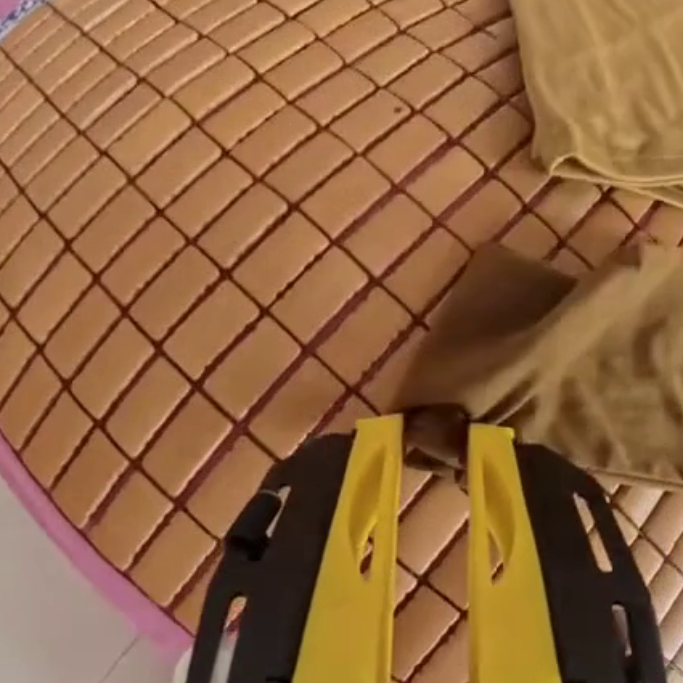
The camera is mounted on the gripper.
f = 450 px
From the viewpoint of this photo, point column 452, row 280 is 200 mm away.
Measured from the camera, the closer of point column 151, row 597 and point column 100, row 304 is point column 151, row 597.
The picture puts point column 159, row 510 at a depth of 177 mm.
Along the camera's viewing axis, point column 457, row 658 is 159 mm out.
